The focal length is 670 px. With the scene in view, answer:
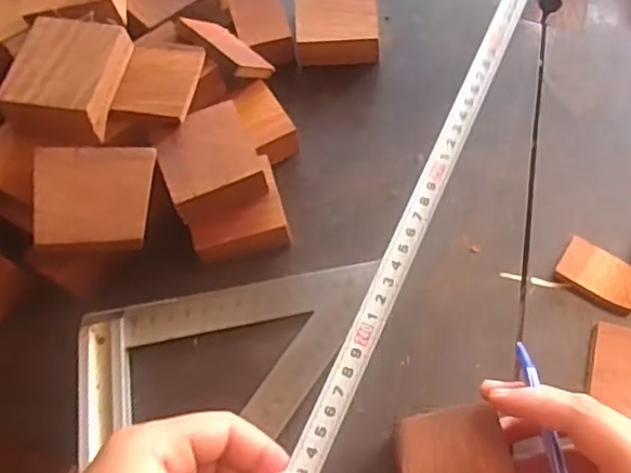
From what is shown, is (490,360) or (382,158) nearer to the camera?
(490,360)

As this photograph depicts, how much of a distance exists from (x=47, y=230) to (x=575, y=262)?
31.0 cm

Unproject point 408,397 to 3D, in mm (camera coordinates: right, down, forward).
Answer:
(57, 95, 399)

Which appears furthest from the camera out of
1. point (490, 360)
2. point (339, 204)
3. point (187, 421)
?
point (339, 204)

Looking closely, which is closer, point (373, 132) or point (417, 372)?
point (417, 372)

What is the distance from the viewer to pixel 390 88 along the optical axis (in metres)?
0.50

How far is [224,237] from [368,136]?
12.9 cm

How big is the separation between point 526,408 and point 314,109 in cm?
27.6

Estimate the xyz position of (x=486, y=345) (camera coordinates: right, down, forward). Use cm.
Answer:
(10.7, 6.7, 40.7)

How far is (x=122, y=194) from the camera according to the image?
1.287 feet

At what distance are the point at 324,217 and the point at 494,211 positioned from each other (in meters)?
0.12

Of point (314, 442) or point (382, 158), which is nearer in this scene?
point (314, 442)

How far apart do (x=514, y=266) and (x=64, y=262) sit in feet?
0.90

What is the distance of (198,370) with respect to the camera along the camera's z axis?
42.2cm

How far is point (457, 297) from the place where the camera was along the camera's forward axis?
0.42 m

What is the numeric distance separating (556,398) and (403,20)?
1.111 feet

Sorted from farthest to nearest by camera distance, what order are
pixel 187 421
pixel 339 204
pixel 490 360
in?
pixel 339 204
pixel 490 360
pixel 187 421

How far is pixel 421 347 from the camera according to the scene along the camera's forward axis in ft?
1.35

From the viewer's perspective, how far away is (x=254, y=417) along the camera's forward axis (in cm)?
40.0

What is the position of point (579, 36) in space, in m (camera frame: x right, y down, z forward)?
(0.212, -0.161, 0.503)

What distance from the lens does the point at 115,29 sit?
43.1cm

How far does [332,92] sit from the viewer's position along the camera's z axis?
1.656 feet

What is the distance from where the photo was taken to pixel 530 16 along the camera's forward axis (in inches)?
20.35
